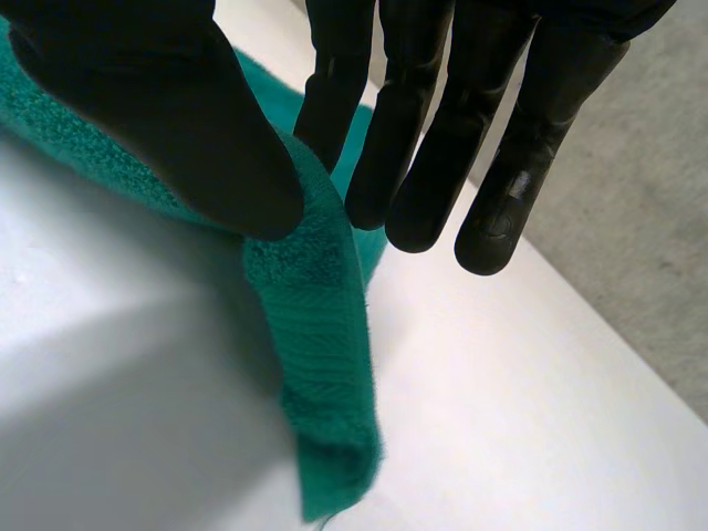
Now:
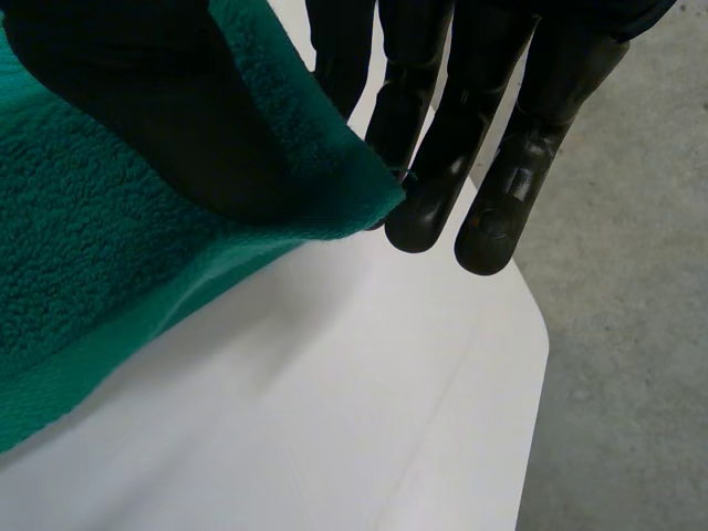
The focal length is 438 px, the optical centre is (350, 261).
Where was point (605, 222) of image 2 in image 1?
out of view
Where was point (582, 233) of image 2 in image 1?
out of view
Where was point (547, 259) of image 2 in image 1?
[697, 373]
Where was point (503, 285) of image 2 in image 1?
[669, 409]
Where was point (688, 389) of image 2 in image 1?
out of view
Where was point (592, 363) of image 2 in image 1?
out of view
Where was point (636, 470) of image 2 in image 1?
out of view
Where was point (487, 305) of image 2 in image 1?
[669, 435]
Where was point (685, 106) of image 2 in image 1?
out of view
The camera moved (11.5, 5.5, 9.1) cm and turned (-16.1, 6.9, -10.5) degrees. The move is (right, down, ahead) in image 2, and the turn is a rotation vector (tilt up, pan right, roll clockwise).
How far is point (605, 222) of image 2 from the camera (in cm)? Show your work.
Same point in image 1: out of view, so can't triangulate
Depth by eye ≈ 52.6 cm
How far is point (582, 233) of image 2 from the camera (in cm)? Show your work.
Same point in image 1: out of view, so can't triangulate
Depth by eye ≈ 54.3 cm
